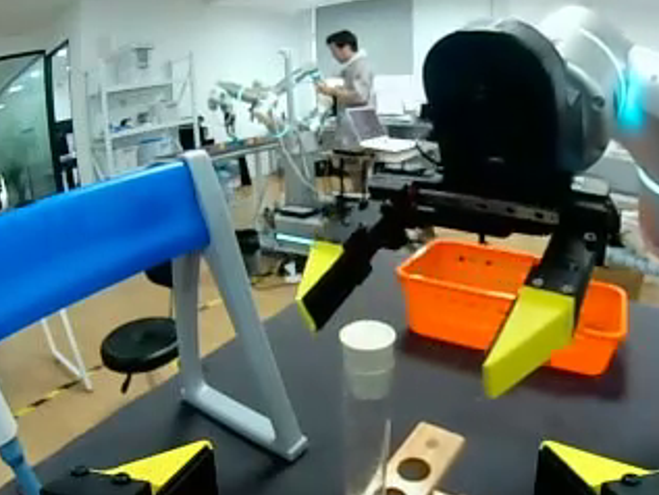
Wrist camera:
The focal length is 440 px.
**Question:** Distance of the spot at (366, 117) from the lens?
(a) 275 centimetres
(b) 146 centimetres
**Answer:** (a)

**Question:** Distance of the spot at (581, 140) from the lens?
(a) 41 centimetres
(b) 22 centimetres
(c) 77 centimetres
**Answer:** (b)

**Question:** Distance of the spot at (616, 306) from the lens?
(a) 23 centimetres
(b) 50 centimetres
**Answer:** (b)

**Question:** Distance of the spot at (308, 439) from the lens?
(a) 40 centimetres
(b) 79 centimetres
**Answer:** (a)

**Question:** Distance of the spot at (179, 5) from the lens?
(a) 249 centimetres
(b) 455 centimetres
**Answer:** (b)

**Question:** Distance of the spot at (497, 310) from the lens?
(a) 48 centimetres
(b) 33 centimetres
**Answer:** (a)

